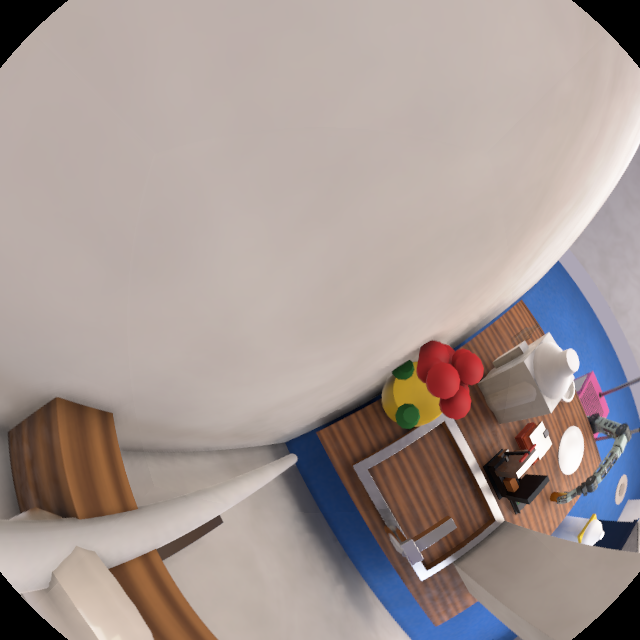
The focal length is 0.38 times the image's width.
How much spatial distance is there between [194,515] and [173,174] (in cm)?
33.5

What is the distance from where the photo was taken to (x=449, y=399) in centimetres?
61.7

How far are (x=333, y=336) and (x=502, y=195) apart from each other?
257 millimetres

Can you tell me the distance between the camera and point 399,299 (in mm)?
291

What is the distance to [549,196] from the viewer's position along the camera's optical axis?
250 mm

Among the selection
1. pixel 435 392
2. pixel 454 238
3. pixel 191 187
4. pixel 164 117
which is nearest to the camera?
pixel 164 117

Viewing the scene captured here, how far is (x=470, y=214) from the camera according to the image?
195 mm

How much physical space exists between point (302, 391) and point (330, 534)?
1.74 m

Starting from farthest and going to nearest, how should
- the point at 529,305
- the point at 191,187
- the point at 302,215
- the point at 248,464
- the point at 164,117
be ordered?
the point at 529,305 > the point at 248,464 > the point at 302,215 > the point at 191,187 > the point at 164,117

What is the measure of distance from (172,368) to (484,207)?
33.4 cm

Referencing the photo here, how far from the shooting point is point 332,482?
1675mm

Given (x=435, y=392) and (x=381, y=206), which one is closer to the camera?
(x=381, y=206)

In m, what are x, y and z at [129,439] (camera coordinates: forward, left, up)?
(0.275, 0.303, -0.190)

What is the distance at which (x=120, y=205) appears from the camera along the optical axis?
0.218ft

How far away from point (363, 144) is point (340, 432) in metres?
1.17

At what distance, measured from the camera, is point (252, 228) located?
11.3 centimetres

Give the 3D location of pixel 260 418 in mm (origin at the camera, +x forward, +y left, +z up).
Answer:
(517, 135, -224)

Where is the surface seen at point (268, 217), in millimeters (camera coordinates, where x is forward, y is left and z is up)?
(112, 25, 51)

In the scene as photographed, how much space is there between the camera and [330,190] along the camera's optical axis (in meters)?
0.11

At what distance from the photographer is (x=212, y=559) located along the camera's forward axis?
1.055 feet

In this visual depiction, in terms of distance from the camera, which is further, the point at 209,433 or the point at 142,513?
the point at 209,433

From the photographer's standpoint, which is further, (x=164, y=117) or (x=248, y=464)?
(x=248, y=464)

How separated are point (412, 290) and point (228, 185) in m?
0.25
